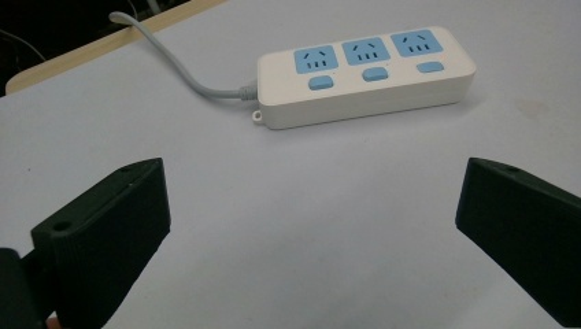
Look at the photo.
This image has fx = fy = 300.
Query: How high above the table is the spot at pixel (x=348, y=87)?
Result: 28 mm.
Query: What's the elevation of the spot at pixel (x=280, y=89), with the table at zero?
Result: 27 mm.
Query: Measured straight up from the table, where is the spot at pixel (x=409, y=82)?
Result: 27 mm.
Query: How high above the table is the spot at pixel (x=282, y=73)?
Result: 28 mm.
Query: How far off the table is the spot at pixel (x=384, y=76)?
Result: 30 mm.
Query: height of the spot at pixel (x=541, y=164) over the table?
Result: 0 mm.
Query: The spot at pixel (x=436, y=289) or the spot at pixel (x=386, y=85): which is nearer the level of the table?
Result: The spot at pixel (x=436, y=289).
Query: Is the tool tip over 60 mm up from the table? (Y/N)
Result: Y.
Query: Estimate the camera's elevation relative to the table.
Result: 180 mm.
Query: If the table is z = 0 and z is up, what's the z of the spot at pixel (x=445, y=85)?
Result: 20 mm.
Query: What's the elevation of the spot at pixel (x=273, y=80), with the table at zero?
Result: 28 mm.
